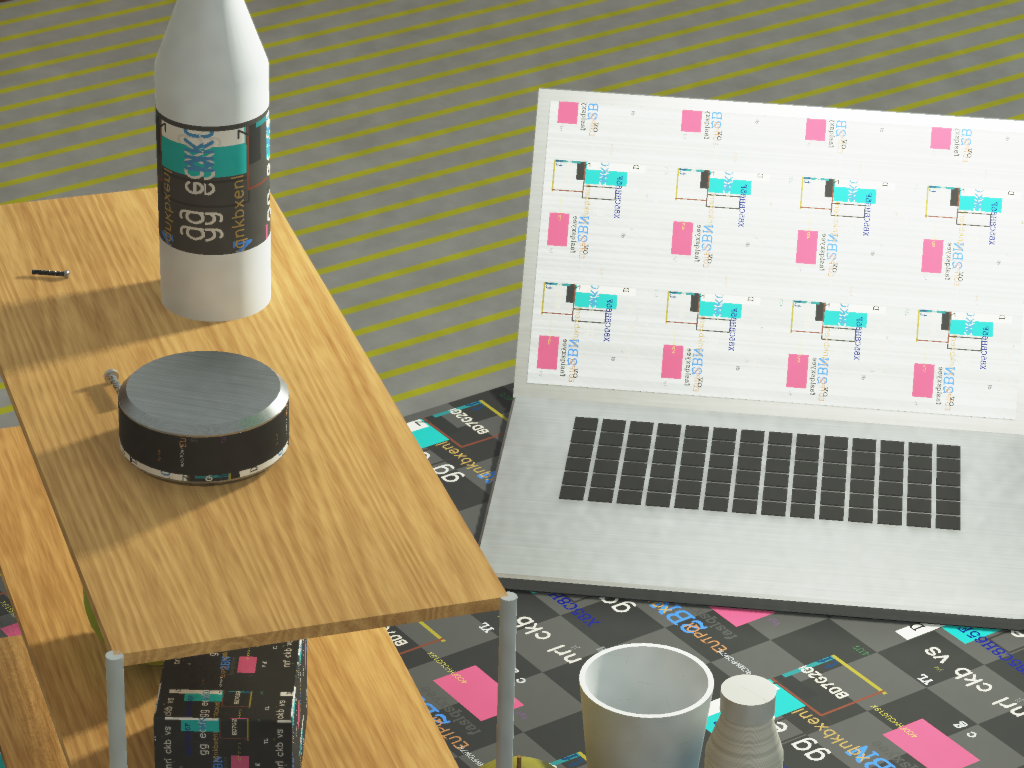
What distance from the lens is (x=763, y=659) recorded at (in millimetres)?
2118

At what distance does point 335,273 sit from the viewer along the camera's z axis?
15.067 ft

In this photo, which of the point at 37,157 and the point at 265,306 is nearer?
the point at 265,306

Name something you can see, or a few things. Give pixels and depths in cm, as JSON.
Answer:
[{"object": "box", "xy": [233, 709], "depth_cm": 165.3}, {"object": "can", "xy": [203, 418], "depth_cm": 168.4}]

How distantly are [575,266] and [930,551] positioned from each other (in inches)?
13.51

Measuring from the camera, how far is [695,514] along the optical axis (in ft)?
7.371

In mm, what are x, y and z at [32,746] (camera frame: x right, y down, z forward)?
(-280, 212, 2005)

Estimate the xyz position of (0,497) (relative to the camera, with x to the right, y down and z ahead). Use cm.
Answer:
(-29.3, 6.5, 196.8)

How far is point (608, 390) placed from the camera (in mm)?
2378

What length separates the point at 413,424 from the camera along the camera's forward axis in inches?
93.24

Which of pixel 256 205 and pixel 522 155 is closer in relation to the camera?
pixel 256 205

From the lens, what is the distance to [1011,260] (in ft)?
7.756

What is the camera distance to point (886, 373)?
236.3 cm

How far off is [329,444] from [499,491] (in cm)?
54.0

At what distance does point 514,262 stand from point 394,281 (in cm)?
17.3

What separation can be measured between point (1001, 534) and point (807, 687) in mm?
216

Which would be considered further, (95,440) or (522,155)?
(522,155)

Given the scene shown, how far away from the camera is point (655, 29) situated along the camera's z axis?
5363 millimetres
